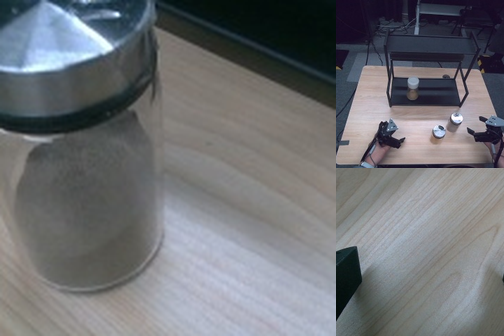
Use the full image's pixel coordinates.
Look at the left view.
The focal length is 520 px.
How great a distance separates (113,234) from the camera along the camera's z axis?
0.600ft

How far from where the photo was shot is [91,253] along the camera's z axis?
18.7 cm

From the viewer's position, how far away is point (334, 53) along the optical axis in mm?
267

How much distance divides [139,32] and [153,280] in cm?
11.2

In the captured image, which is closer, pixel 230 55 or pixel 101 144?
pixel 101 144

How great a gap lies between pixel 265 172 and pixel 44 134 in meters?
0.133

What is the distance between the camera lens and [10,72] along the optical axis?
0.424 feet

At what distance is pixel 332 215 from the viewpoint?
0.765 feet

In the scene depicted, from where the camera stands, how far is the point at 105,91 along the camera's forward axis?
0.139 metres

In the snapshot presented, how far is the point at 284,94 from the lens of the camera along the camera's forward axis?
282mm

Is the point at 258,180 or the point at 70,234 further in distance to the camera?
the point at 258,180

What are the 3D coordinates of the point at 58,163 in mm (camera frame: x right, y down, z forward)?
(-32, -1, 152)

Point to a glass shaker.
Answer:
[60,120]

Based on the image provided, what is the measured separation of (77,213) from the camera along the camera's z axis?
169mm

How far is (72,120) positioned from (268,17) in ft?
0.605

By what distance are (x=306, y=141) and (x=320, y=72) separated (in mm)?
35

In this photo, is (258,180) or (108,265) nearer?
(108,265)

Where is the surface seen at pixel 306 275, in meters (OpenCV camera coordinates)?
(0.057, 0.044, 0.214)
